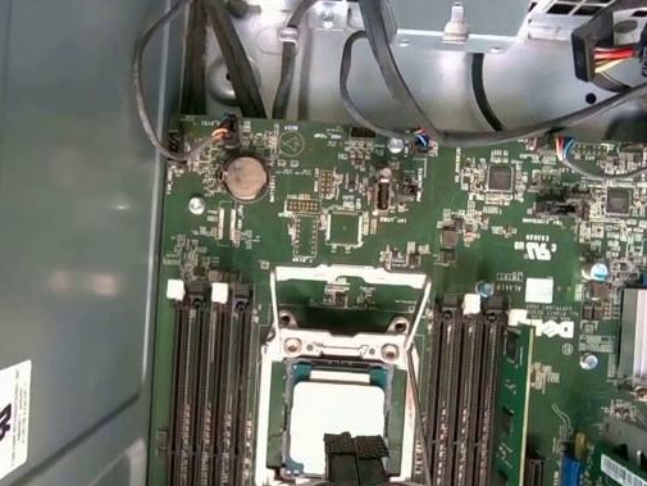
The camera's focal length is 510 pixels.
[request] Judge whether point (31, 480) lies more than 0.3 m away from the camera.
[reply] no
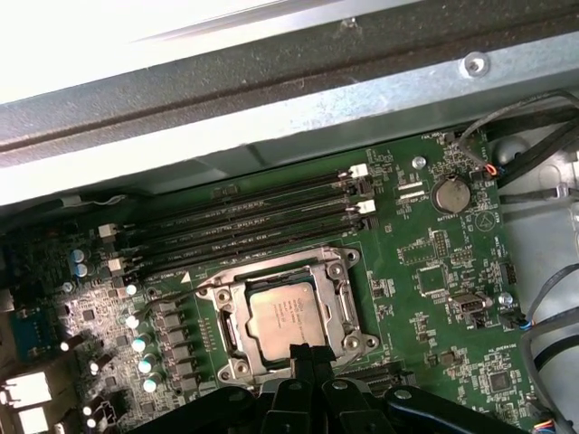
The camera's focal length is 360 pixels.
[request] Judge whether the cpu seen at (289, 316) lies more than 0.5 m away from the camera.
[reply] no
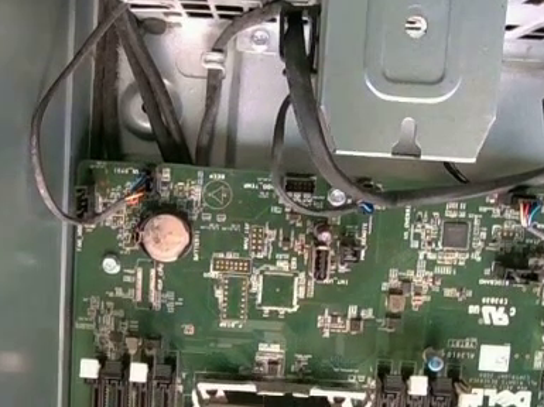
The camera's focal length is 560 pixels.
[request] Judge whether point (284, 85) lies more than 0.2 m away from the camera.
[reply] yes
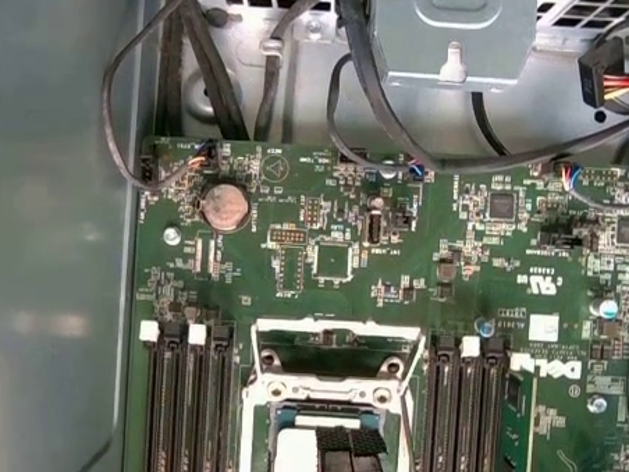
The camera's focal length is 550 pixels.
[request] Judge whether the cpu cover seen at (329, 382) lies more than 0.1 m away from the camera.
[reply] yes
